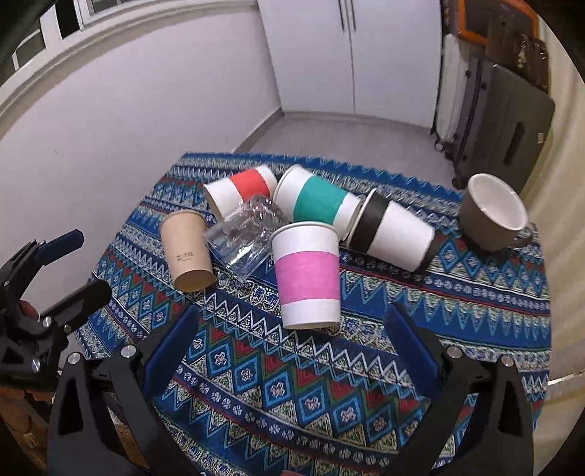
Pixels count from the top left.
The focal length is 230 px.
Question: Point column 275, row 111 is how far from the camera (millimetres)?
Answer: Looks like 1335 mm.

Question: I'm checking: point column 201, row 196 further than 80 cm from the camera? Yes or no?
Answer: No.

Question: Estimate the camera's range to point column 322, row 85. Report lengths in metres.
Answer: That's 1.116 m.

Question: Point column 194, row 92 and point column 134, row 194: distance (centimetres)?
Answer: Looks like 49.6 cm.

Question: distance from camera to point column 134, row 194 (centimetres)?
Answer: Around 65.5 cm.

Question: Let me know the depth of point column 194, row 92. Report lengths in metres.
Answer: Looks like 0.735 m.

